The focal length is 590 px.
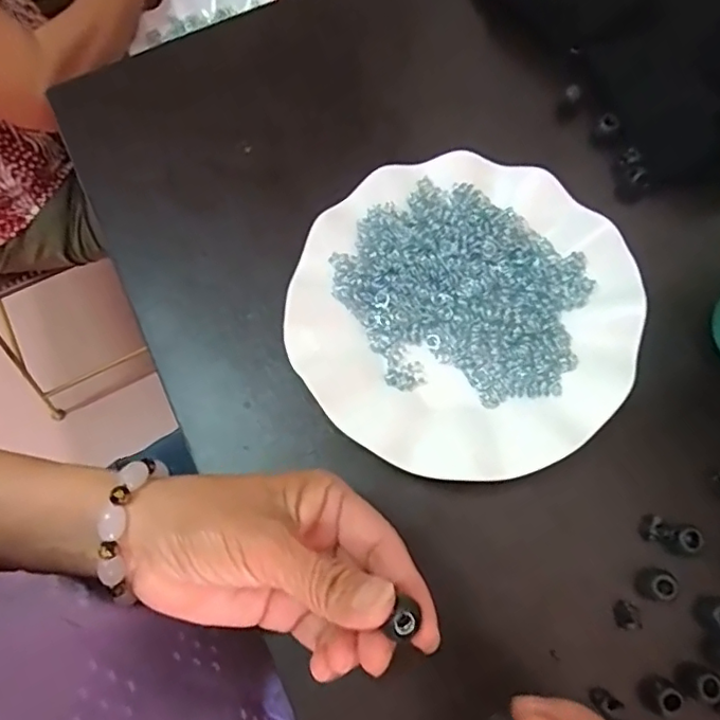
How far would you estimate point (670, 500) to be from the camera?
307mm

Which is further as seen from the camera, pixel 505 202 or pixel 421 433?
pixel 505 202

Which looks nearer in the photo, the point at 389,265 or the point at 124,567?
the point at 124,567

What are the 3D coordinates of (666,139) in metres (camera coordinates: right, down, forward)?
(0.181, -0.130, 0.348)

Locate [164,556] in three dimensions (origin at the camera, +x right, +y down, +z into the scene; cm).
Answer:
(-7.7, 7.7, 23.1)

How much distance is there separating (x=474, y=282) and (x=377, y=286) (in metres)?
0.055

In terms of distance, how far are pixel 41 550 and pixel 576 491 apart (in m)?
0.260

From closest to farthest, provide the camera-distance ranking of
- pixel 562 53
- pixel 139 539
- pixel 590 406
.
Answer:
pixel 139 539, pixel 590 406, pixel 562 53

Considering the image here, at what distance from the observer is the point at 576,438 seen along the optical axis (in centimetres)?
29.8

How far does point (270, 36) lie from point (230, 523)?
0.341m

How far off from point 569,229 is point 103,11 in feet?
1.817

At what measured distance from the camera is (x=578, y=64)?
38.5 centimetres

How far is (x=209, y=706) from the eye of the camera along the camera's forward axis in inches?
11.27

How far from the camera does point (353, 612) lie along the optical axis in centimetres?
21.3

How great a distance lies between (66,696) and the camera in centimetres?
21.0

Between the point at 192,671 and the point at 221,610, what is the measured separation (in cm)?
5.9

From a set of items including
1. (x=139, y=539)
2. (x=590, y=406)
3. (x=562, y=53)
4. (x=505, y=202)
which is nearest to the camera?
(x=139, y=539)

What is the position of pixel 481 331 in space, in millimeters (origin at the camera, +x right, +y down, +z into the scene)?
(67, -16, 327)

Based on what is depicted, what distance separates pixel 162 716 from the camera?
25.6cm

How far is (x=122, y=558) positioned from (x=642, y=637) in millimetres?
251

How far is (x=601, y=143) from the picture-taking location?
37.5cm

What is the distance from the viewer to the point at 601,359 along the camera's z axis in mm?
312

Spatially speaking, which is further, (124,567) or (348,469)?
(348,469)
